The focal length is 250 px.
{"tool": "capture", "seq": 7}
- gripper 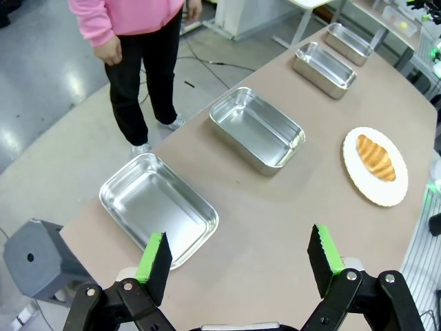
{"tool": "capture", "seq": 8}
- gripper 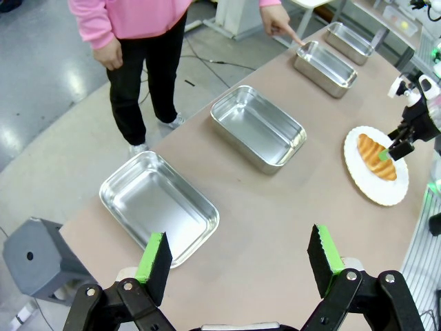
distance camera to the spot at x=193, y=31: 205.9cm
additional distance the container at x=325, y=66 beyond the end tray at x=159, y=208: 25.8cm
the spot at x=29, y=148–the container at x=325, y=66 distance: 179.9cm
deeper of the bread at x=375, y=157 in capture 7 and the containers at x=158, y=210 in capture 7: the bread
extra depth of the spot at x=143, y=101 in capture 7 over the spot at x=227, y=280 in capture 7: 125.2cm
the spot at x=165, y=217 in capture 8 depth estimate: 43.0cm
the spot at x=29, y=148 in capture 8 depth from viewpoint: 137.3cm
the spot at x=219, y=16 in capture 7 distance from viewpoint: 202.8cm
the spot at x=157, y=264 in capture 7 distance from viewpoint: 11.5cm
